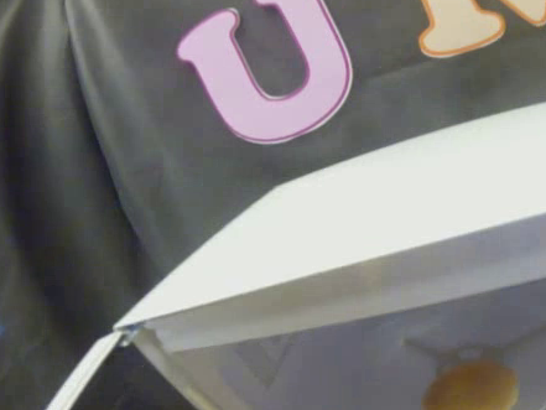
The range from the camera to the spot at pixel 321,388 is 329 millimetres.
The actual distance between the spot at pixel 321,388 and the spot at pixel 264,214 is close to 184 millimetres.
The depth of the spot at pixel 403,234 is 141 millimetres.
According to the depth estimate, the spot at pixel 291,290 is 152 millimetres from the camera.
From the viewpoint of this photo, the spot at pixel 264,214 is 321 millimetres away.
